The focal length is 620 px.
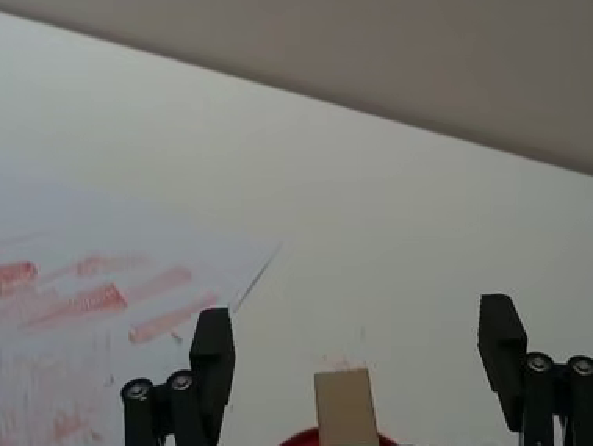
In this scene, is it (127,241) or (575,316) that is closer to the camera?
(575,316)

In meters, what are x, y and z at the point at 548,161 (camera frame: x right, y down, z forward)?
(0.156, -0.038, 0.369)

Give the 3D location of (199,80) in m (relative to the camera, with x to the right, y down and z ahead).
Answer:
(-0.069, -0.102, 0.437)

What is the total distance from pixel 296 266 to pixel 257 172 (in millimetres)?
77

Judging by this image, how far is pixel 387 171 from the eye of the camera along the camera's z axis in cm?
36.2

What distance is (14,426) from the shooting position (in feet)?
0.81

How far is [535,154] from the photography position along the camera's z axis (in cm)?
37.0

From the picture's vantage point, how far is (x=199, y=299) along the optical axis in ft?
0.97

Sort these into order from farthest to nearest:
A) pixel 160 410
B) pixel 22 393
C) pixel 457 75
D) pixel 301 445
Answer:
pixel 457 75 → pixel 22 393 → pixel 301 445 → pixel 160 410

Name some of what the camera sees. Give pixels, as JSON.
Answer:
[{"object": "stamp", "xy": [346, 409]}]

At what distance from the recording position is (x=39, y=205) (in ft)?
1.12

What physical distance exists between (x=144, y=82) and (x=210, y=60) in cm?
5.0

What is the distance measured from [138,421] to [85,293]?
0.16 m

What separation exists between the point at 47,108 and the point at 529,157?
1.026 ft

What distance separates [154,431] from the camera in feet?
0.49

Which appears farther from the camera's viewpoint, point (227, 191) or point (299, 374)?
point (227, 191)

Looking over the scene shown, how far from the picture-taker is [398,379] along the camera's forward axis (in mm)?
264

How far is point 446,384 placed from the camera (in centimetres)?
26.2
